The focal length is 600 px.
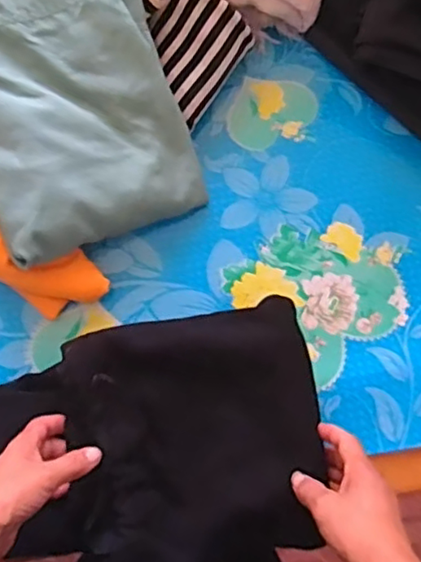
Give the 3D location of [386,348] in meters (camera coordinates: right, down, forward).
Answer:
(0.183, 0.066, 0.670)

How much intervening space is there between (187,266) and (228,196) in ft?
0.309

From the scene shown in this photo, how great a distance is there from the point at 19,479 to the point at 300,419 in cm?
25.6

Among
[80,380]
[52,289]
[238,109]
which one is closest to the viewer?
[80,380]

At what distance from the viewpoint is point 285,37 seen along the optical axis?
718mm

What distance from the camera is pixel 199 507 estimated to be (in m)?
0.576

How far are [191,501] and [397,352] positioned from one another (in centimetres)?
26.4

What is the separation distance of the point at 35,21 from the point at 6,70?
0.204 ft

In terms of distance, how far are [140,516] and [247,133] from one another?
0.420 m

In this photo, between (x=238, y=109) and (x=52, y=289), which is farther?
(x=238, y=109)

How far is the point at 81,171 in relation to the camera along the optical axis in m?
0.595

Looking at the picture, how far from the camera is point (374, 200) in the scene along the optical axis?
0.700 meters

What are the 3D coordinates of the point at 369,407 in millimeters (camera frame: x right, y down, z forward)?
(159, 125, 656)

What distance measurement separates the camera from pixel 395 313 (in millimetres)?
679

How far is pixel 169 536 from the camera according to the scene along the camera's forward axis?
570 millimetres

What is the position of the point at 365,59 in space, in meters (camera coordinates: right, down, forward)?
(0.165, -0.239, 0.635)

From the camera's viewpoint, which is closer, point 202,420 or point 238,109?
point 202,420

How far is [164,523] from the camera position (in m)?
0.572

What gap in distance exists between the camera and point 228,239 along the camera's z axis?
680 millimetres

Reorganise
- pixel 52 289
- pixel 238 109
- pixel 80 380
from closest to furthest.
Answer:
pixel 80 380
pixel 52 289
pixel 238 109

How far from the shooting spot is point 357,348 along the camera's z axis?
669 mm

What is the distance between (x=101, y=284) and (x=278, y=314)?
0.605ft
